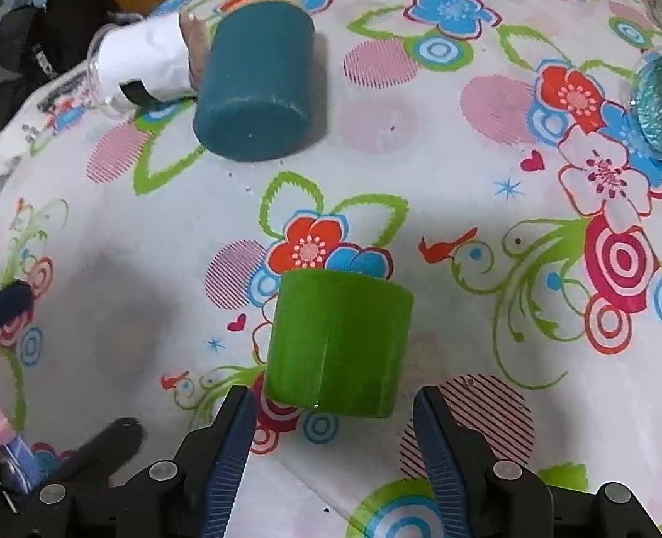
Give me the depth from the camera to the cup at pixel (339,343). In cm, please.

12.0 centimeters

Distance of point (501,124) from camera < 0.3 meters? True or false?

true

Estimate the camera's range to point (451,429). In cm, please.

8.6 centimeters

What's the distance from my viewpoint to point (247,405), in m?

0.107 meters

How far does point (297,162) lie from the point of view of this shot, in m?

0.213 meters

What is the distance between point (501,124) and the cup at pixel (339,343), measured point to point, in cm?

17.0 centimeters

